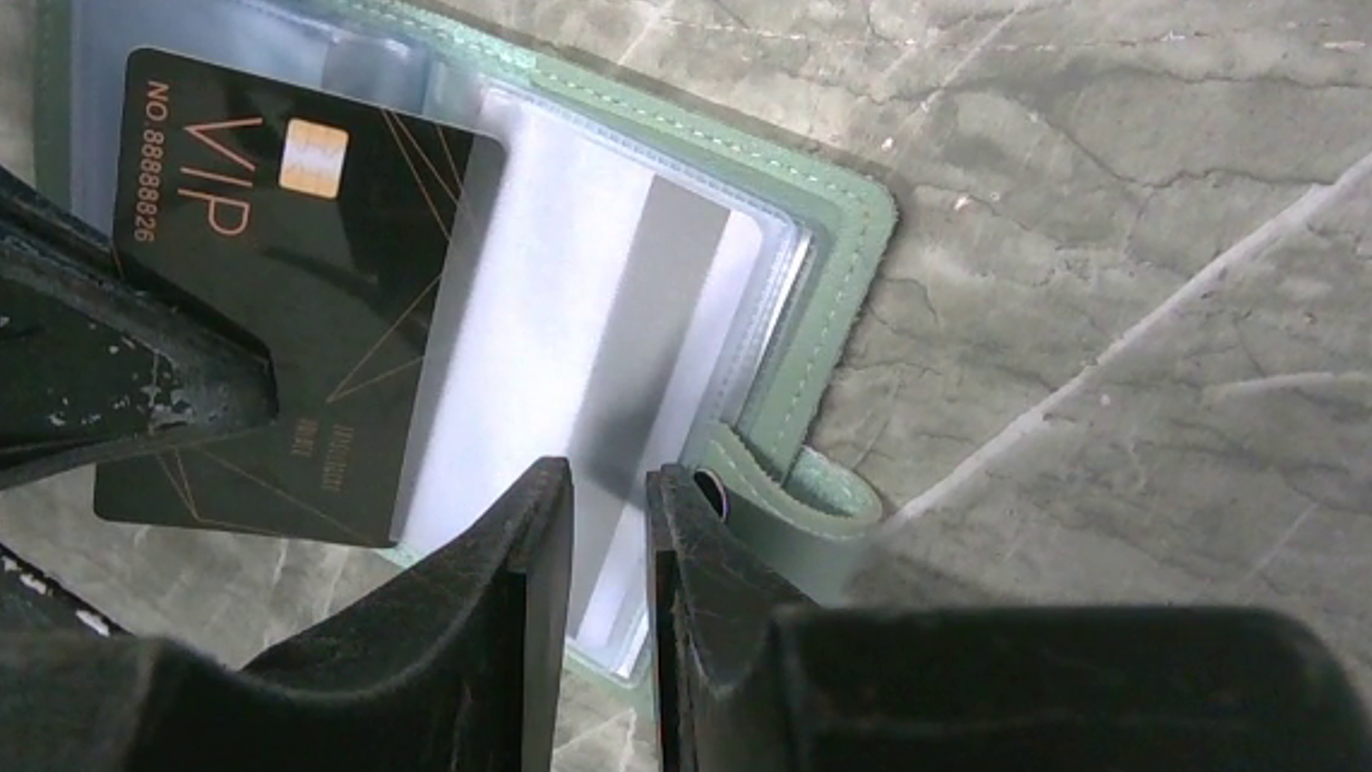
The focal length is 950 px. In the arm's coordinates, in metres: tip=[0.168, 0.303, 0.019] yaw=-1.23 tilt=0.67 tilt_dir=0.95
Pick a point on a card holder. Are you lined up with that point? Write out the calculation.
Card holder: at (657, 280)
Going straight down, the gripper lands at: (649, 453)
Gap right in the image ≈ 0.001 m
Gap up in the image ≈ 0.030 m
Image right, in the arm's axes = (cos(yaw), sin(yaw)) = (cos(-1.23), sin(-1.23)) = (0.334, -0.942)
Image up, in the arm's axes = (-sin(yaw), cos(yaw)) = (0.942, 0.334)
Move = gap right × image right + gap up × image up = 0.001 × (0.334, -0.942) + 0.030 × (0.942, 0.334) = (0.029, 0.009) m
Goal = tip + move = (0.168, 0.303) + (0.029, 0.009) = (0.197, 0.312) m
Distance to move = √(0.029² + 0.009²) = 0.030 m
Lined up (within 0.02 m)? 0.030 ≥ 0.02, so no
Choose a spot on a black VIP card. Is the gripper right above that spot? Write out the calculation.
Black VIP card: at (294, 208)
Going straight down, the gripper lands at: (649, 453)
Gap right in the image ≈ -0.050 m
Gap up in the image ≈ 0.040 m
Image right, in the arm's axes = (cos(yaw), sin(yaw)) = (cos(-1.23), sin(-1.23)) = (0.334, -0.942)
Image up, in the arm's axes = (-sin(yaw), cos(yaw)) = (0.942, 0.334)
Move = gap right × image right + gap up × image up = -0.050 × (0.334, -0.942) + 0.040 × (0.942, 0.334) = (0.021, 0.060) m
Goal = tip + move = (0.168, 0.303) + (0.021, 0.060) = (0.189, 0.363) m
Distance to move = √(0.021² + 0.060²) = 0.064 m
Lined up (within 0.02 m)? 0.064 ≥ 0.02, so no
